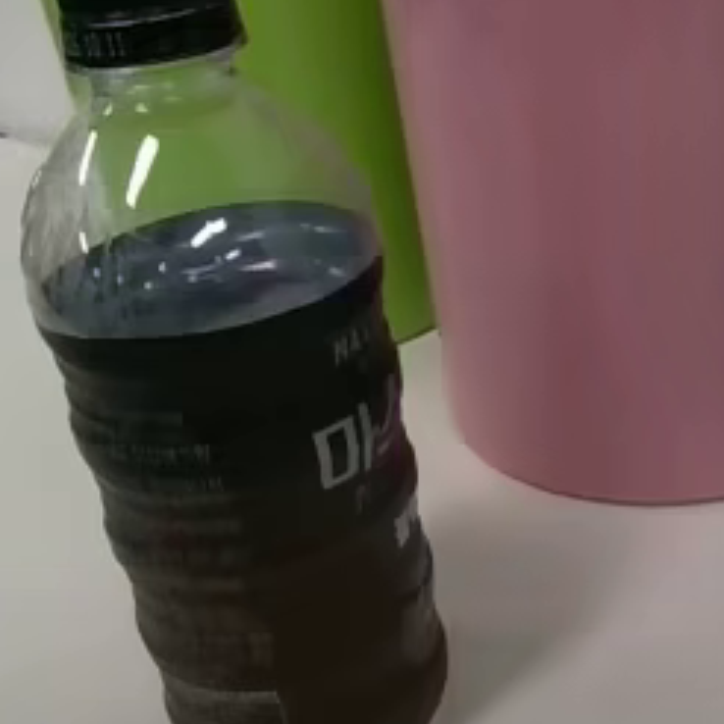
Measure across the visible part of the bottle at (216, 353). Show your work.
Actual span ≈ 6.0 cm
Endpoints: (65, 384), (382, 320)
Span in pixels = √((382 - 65)² + (384 - 320)²) = 323 px
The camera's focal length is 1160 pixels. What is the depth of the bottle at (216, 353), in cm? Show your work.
Distance from the camera = focal length × actual span / span in pixels = 1160 × 6.0 / 323 = 21.5 cm
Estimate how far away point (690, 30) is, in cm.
27.3
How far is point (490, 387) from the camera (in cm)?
35.9
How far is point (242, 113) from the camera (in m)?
0.20
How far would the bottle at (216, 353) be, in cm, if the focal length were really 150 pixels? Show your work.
Distance from the camera = focal length × actual span / span in pixels = 150 × 6.0 / 323 = 2.8 cm
